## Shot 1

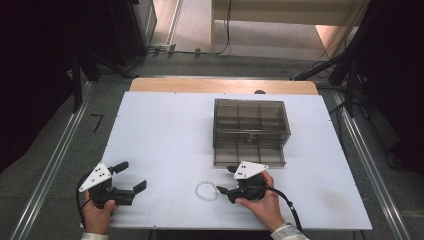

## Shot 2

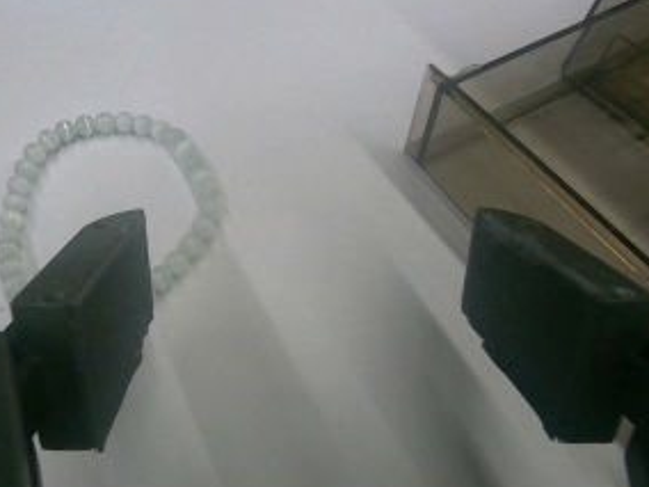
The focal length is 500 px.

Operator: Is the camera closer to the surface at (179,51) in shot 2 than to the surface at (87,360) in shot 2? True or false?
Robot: False.
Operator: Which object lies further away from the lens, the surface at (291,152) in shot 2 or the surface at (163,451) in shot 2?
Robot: The surface at (291,152) in shot 2.
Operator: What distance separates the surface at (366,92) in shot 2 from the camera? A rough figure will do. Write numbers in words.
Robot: Sixteen centimetres.
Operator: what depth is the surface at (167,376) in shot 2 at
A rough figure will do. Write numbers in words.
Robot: Eleven centimetres.
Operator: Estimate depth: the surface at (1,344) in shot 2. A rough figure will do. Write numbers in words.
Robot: Six centimetres.
